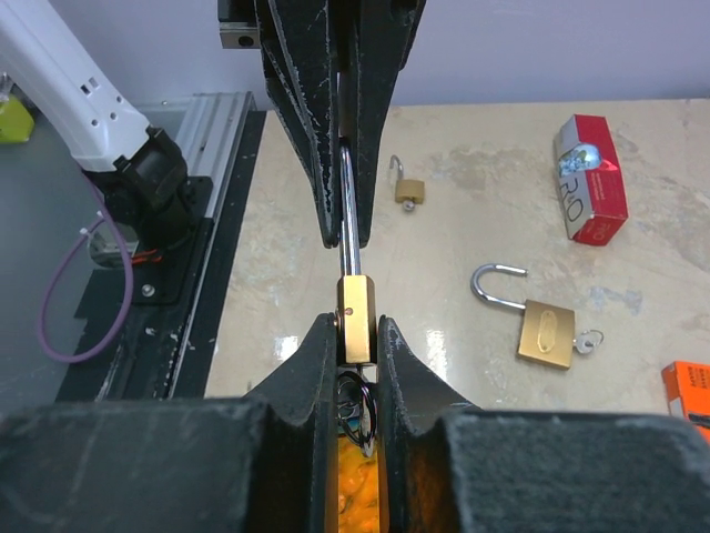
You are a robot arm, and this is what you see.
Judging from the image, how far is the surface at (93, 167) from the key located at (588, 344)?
0.513 m
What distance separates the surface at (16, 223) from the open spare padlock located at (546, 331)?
0.669 m
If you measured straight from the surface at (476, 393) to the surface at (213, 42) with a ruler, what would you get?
0.608 m
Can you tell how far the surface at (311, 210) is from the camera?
0.566 m
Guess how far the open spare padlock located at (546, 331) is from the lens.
0.440 m
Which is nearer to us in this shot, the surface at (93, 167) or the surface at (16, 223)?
the surface at (93, 167)
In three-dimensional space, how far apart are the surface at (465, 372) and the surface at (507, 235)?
0.186 m
